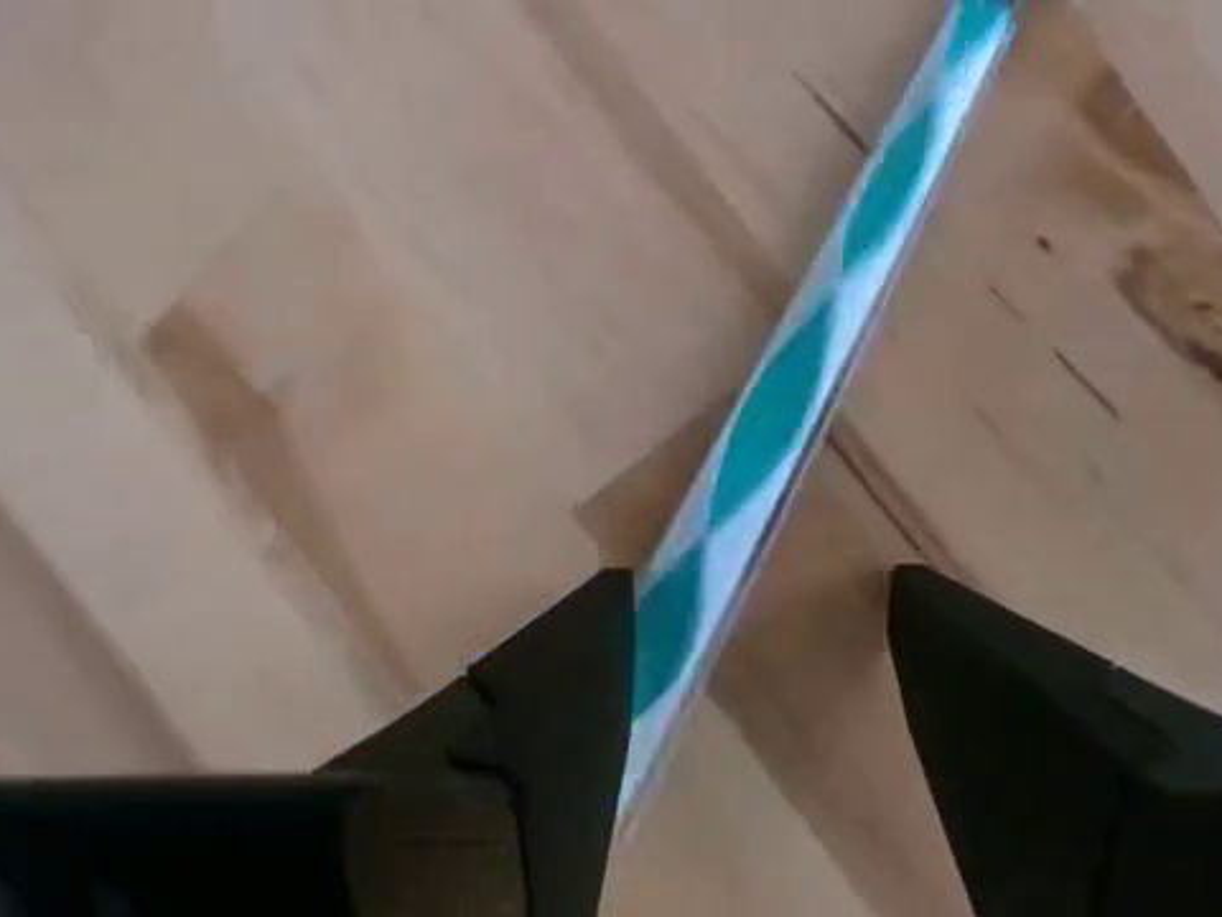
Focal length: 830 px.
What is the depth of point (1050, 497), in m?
0.112
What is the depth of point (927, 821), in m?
0.126
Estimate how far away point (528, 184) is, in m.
0.120
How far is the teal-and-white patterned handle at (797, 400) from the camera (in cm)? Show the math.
Real span ≈ 1.1 cm
Opposite edges: (751, 378), (829, 416)
Span in the image = √((829 − 751)² + (416 − 378)²) = 87 px
Depth = focal length × real span ÷ span in the image = 830 × 1.1 ÷ 87 = 10.5 cm
